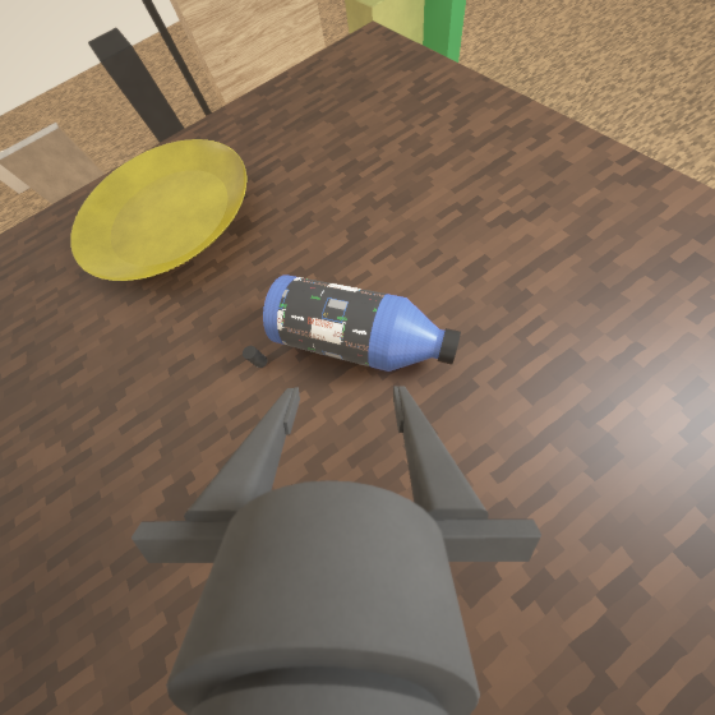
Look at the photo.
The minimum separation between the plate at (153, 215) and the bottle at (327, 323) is 14.2 cm.
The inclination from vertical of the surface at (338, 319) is 68°.
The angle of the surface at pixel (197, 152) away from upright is 62°.
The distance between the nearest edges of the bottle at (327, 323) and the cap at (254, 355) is 1.9 cm.
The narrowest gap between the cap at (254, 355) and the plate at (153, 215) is 15.6 cm.
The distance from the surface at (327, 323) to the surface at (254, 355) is 9.2 cm.
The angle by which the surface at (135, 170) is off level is 29°.
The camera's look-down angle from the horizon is 66°.
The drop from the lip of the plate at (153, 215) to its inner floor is 2.1 cm.
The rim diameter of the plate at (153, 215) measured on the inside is 26.0 cm.
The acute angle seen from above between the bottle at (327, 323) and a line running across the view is 18°.
